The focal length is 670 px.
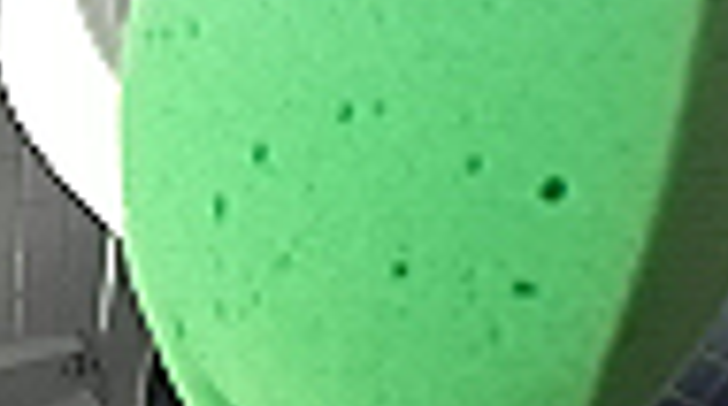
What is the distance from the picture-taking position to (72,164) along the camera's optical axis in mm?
402

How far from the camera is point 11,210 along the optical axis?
0.861 meters

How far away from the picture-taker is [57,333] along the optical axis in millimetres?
1025

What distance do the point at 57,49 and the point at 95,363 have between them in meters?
0.873

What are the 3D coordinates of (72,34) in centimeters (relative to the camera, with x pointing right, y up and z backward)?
(-17.5, 10.2, -38.9)

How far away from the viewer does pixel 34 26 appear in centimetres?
40.6

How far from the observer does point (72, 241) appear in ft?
3.186

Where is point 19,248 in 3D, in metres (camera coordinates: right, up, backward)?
(-0.490, -0.065, -0.897)

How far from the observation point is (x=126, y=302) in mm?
1122

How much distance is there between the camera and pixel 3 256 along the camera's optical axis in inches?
34.74

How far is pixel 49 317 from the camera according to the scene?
3.274 ft

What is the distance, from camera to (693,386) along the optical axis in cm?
65.0

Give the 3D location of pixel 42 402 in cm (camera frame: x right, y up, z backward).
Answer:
(-51.8, -32.2, -101.1)
